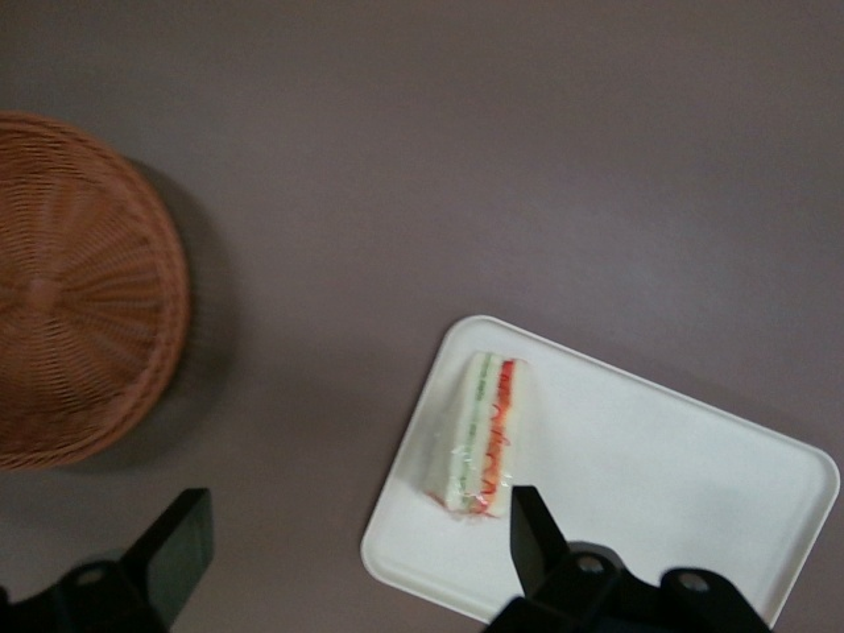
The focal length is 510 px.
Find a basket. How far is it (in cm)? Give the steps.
Pixel: (74, 289)
Edges: (94, 140), (94, 452)
Apparent span = 452 - 140 = 312 px
Physical span ~ 25.6 cm
Distance from the camera = focal length * physical span / apparent span = 510 * 25.6 / 312 = 41.8 cm
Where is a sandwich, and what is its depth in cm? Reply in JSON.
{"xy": [480, 433], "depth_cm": 45.6}
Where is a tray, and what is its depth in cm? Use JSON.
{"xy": [660, 463], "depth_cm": 46.1}
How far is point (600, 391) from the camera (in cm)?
45.9
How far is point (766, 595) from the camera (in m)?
0.464
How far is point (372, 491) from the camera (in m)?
0.476
